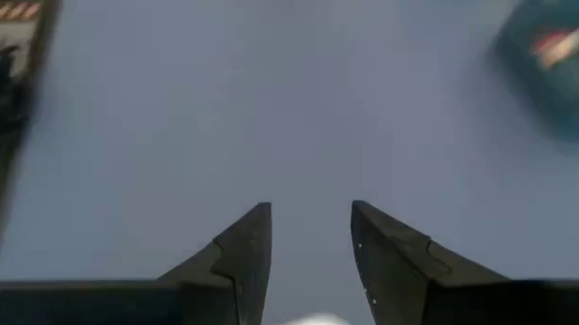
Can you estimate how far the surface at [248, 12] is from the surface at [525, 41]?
37.4 cm
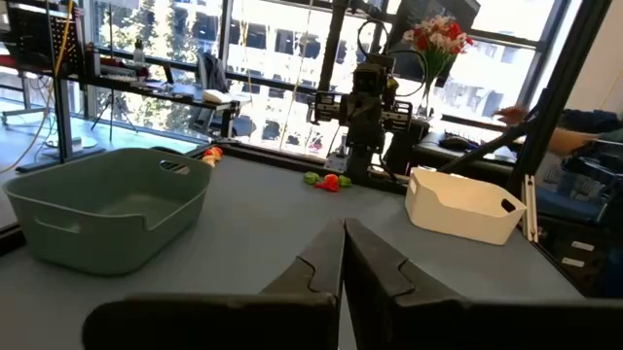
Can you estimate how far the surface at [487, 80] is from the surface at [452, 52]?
228.2 cm
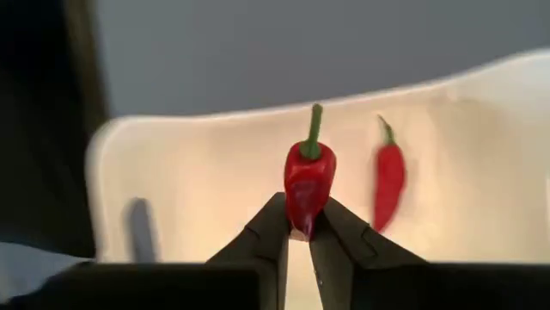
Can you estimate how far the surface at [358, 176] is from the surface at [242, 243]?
13.4 cm
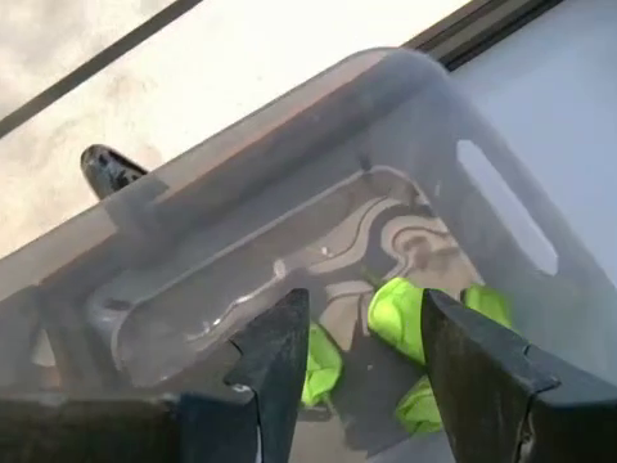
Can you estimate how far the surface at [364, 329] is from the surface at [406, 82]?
11.2 cm
